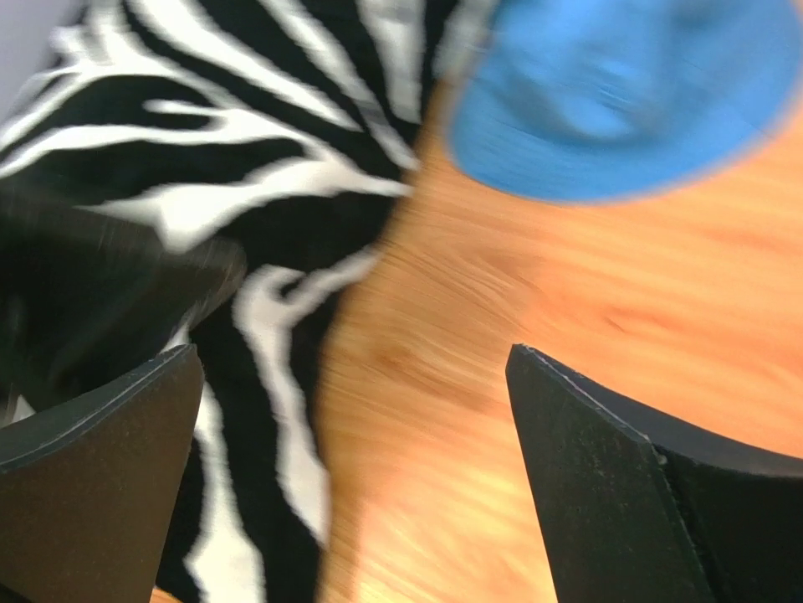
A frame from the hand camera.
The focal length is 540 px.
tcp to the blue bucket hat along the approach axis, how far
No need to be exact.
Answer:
251 mm
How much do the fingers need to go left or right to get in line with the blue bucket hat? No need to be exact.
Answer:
180 mm right
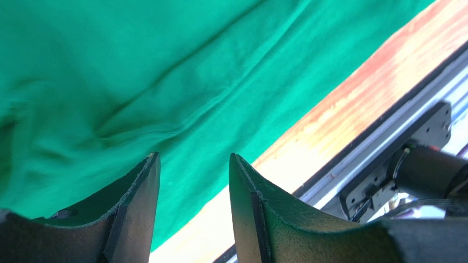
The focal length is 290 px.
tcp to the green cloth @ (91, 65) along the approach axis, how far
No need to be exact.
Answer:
53 mm
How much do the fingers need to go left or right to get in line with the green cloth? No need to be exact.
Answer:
62 mm left
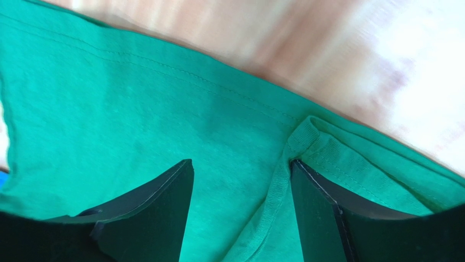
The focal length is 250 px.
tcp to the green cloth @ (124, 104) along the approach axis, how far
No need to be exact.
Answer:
46 mm
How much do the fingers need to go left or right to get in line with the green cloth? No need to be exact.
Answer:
82 mm left
